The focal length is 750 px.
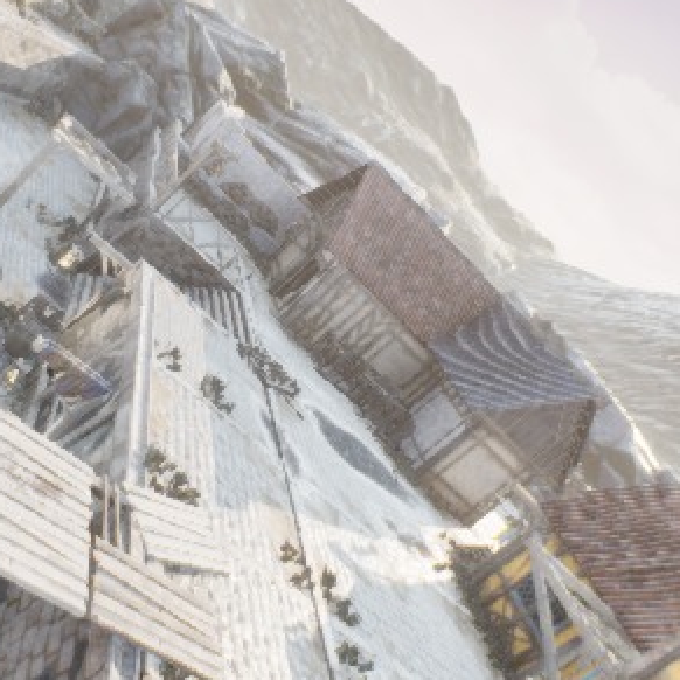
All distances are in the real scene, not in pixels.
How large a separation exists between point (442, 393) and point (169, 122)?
60.3 ft

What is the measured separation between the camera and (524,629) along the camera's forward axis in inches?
754

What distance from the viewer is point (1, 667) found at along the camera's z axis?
9.31m

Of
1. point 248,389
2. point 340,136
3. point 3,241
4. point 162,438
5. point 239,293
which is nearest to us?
point 162,438

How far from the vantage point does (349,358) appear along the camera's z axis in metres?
26.6

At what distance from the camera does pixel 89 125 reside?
33398mm

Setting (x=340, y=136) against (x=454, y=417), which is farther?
(x=340, y=136)

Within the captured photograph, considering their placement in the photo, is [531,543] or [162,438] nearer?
[162,438]

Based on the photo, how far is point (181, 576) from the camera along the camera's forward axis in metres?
10.3

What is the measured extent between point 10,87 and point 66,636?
2707 cm

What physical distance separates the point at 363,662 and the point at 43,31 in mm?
26522

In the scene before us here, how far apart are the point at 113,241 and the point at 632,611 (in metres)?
16.9

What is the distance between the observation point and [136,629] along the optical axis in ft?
27.4

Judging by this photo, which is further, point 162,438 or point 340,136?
point 340,136

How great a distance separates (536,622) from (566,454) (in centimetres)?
753

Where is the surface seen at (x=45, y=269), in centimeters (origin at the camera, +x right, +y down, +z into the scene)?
(-899, -215, 2154)

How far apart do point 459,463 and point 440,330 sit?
5.25 metres

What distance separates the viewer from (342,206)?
91.5 ft

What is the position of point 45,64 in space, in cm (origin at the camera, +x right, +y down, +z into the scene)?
(-1269, -1187, 3017)

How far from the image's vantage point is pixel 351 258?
83.3 feet

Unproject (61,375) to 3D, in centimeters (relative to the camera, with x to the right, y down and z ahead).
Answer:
(-483, 59, 1234)

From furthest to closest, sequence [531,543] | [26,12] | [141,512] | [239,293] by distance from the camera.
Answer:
[26,12] > [239,293] > [531,543] > [141,512]

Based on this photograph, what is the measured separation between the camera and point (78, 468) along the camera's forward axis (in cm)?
950
